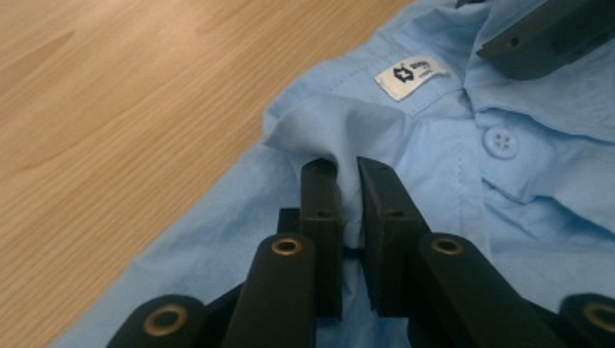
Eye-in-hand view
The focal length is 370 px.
Q: The spot at pixel (136, 128) closer than the white neck label at pixel (410, 76)?
A: No
Q: what's the real distance the white neck label at pixel (410, 76) to the spot at pixel (357, 259)
Measure in mm.
A: 63 mm
Q: What is the distance between the camera and the spot at pixel (340, 46), in mm?
A: 159 mm
Q: depth from camera for the spot at pixel (63, 216)
Measure in mm.
A: 127 mm
Q: What distance is the spot at pixel (205, 271) from the camera at, in mm?
A: 93 mm
Q: Length of the straight line joining the spot at pixel (32, 325) and the spot at pixel (340, 46), in mm?
A: 150 mm
Q: Does the spot at pixel (32, 325) fall at a range of less than 240 mm from the camera?
A: Yes
Q: Could you estimate how far the spot at pixel (357, 259) is from the camera, in mm?
A: 92 mm
